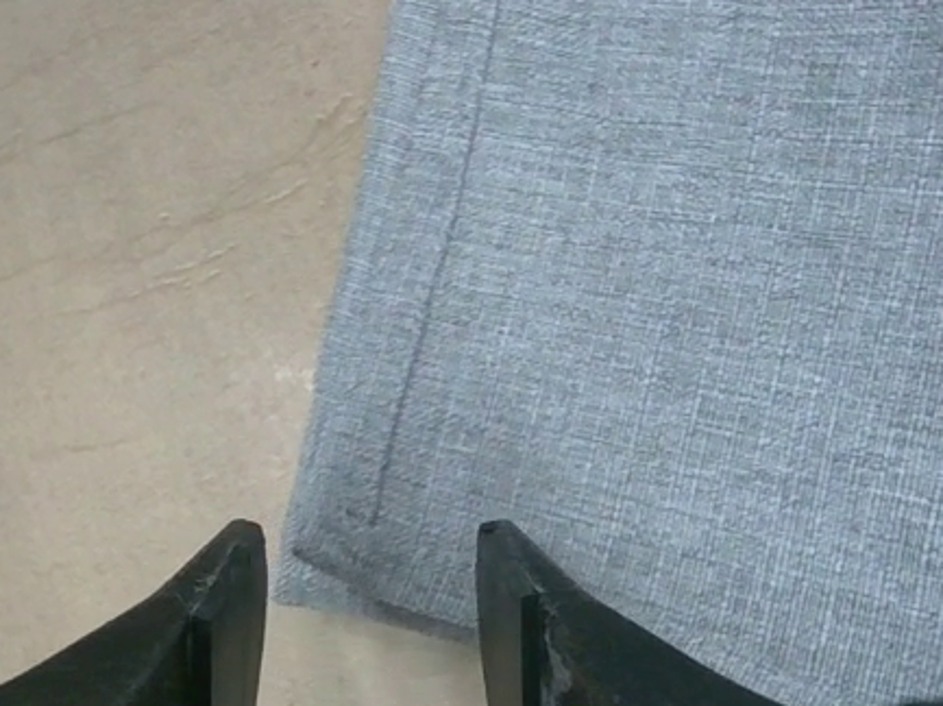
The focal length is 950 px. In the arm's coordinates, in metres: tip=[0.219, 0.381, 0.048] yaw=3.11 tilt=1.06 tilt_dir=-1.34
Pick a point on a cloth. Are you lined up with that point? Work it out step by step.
Cloth: at (806, 314)
Spot straight below the gripper: (424, 537)
Error right in the picture ≈ 0.065 m
Error up in the picture ≈ 0.037 m
Picture right, in the arm's axes = (cos(yaw), sin(yaw)) = (cos(3.11), sin(3.11)) = (-1.000, 0.032)
Picture up, in the arm's axes = (-sin(yaw), cos(yaw)) = (-0.032, -1.000)
Move = error right · picture right + error up · picture up = 0.065 · (-1.000, 0.032) + 0.037 · (-0.032, -1.000) = (-0.066, -0.035) m
Goal = tip + move = (0.219, 0.381) + (-0.066, -0.035) = (0.153, 0.346) m
Length of the move = √((-0.066)² + (-0.035)²) = 0.075 m
Lined up (within 0.02 m)? 0.075 ≥ 0.02, so no
